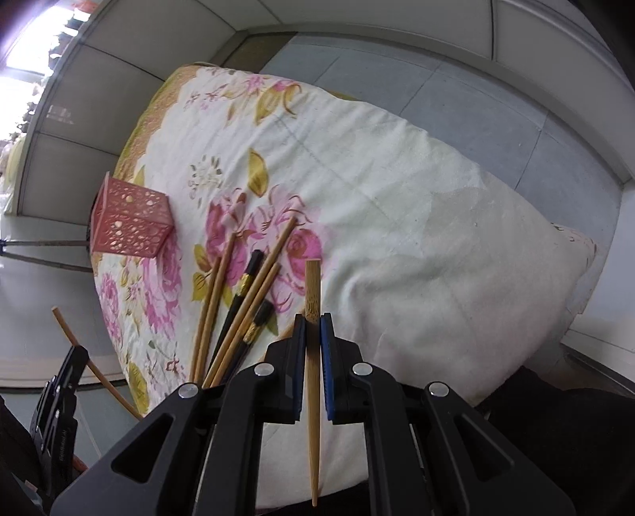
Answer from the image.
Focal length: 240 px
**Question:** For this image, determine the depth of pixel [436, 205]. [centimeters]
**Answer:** 12.9 cm

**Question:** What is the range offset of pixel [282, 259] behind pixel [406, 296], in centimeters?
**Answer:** 4.8 cm

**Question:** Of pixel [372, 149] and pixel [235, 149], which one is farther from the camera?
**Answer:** pixel [235, 149]

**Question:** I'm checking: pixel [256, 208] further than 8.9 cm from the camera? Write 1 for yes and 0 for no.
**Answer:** 1

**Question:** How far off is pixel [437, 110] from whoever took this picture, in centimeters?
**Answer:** 41.6 cm

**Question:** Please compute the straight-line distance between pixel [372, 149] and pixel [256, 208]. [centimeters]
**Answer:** 10.7 cm

